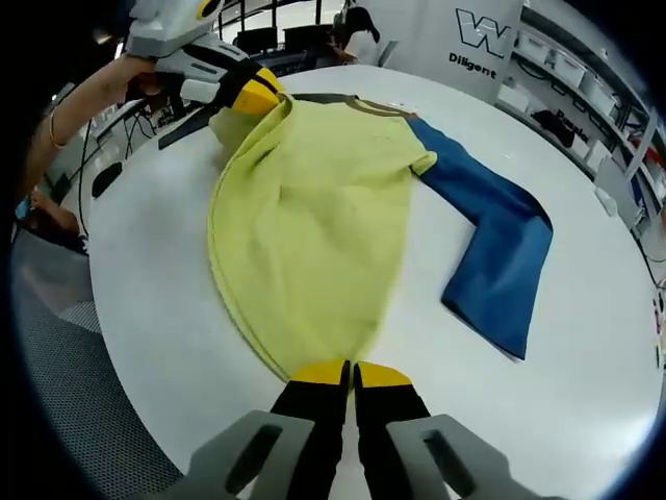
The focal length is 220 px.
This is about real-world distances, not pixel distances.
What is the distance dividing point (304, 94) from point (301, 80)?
0.224 meters

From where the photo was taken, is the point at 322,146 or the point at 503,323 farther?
the point at 322,146

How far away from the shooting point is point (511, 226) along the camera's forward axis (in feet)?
0.527

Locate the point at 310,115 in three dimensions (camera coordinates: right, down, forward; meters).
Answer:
(-0.052, -0.223, 0.280)

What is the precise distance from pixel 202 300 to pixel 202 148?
10.09 inches

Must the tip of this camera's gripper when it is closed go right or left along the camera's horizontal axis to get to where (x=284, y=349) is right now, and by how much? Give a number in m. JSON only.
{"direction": "left", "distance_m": 0.046}

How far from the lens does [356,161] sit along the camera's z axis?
200 millimetres

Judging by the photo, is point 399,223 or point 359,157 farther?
point 359,157

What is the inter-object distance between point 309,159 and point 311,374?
7.73 inches

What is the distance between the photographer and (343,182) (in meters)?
0.178

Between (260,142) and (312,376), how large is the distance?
16.5 centimetres

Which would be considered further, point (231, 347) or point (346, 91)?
point (346, 91)

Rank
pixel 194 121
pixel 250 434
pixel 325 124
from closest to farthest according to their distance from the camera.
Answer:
pixel 250 434 → pixel 325 124 → pixel 194 121

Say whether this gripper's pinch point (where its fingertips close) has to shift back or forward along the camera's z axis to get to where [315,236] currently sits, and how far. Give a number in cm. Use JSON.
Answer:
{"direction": "forward", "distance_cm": 3.0}

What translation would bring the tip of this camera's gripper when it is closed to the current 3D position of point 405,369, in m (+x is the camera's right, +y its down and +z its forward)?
(0.025, 0.009, -0.012)

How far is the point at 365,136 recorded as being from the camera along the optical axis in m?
0.244

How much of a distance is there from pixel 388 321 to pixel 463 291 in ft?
0.192

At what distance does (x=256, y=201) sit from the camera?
0.161 m

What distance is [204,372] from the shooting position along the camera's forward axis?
10.5 centimetres

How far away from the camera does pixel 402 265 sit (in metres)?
0.153

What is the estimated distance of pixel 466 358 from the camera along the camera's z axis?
0.387 feet

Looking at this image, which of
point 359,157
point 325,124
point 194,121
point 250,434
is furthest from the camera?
point 194,121

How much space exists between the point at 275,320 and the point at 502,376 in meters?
0.160

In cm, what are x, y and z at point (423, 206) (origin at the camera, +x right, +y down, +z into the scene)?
(7.2, -5.0, 18.8)

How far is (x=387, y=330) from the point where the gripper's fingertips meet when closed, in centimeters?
2.0

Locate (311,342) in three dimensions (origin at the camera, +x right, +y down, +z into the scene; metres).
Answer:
(-0.019, 0.047, 0.119)

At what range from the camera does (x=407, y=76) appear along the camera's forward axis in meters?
0.624
